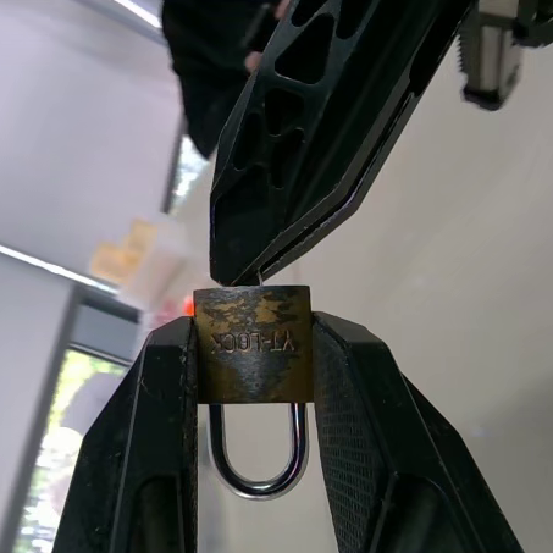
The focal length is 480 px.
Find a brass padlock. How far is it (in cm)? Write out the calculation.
Location: (253, 327)
Edge pixels: (252, 287), (255, 402)
Size in the image = sqrt((255 - 252)^2 + (402 - 287)^2) = 115 px
True size ≈ 2.3 cm
Distance = focal length * true size / size in the image = 480 * 2.3 / 115 = 9.6 cm
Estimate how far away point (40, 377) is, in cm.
80.2
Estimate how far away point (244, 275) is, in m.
0.107
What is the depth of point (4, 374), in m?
0.784
